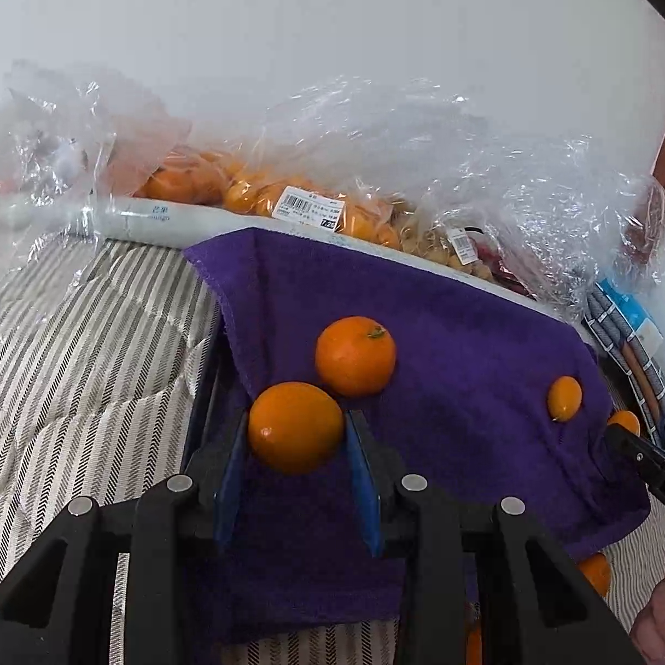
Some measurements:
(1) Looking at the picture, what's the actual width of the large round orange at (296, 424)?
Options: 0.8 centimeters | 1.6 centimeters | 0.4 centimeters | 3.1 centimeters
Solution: 3.1 centimeters
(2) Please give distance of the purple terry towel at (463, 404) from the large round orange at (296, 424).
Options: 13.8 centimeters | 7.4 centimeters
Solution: 13.8 centimeters
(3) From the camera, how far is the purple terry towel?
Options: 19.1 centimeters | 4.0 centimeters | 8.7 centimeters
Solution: 19.1 centimeters
